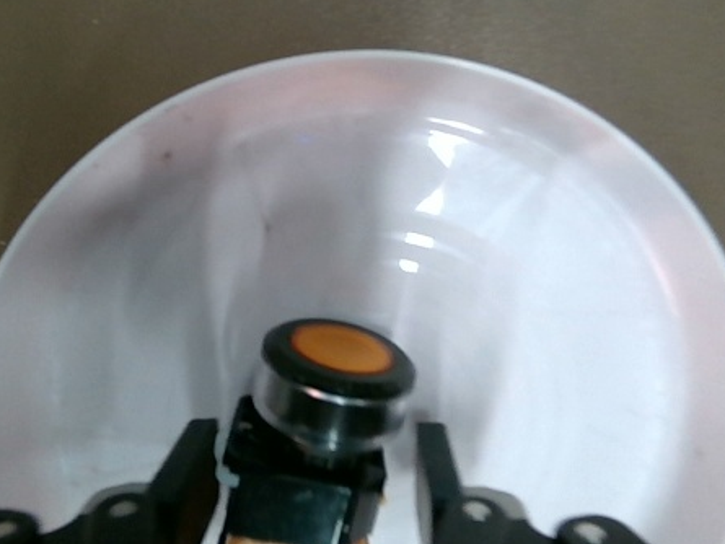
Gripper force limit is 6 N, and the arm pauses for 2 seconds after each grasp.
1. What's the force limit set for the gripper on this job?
The gripper force limit is 6 N.
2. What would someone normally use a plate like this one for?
Serving or holding food
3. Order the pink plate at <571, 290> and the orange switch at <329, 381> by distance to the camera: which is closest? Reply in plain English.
I'd say the orange switch.
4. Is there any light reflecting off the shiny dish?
Yes, bright reflections show on its surface.
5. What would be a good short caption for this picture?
Orange-topped button over a pale plate
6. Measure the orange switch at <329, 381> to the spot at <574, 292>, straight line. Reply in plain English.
Approximately 2.5 in.
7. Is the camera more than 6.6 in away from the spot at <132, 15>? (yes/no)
No
